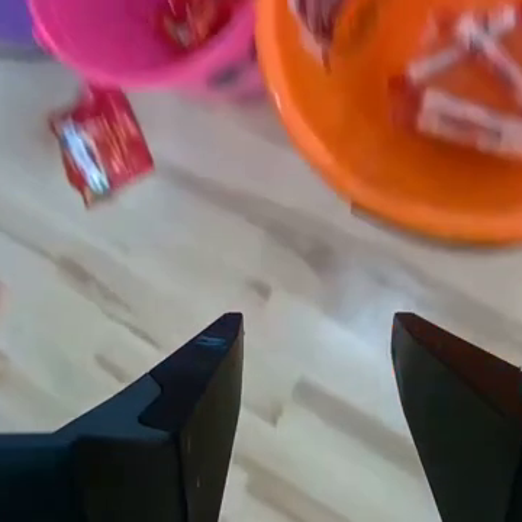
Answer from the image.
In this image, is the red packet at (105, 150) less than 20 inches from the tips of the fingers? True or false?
true
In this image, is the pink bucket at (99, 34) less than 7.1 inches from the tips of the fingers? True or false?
false
